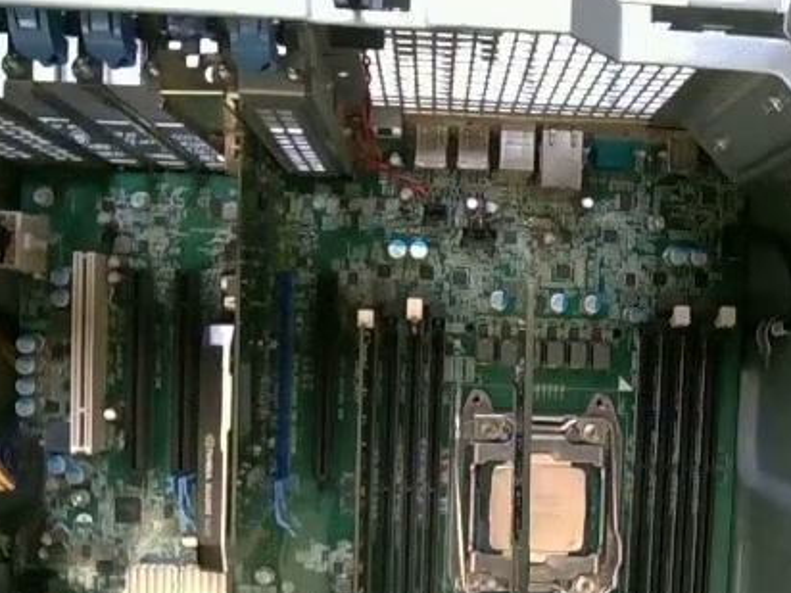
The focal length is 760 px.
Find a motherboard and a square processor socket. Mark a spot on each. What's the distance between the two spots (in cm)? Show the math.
Motherboard: at (279, 371), depth ≈ 32.3 cm
Square processor socket: at (557, 482), depth ≈ 33.5 cm
Gap across the image ≈ 13.0 cm
Depth gap = 33.5 − 32.3 = 1.2 cm
Distance = √(gap across the image² + depth gap²) = √(13.0² + 1.2²) = 13.1 cm
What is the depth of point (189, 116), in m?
0.25
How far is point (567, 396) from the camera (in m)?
0.34
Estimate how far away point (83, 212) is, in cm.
32.9
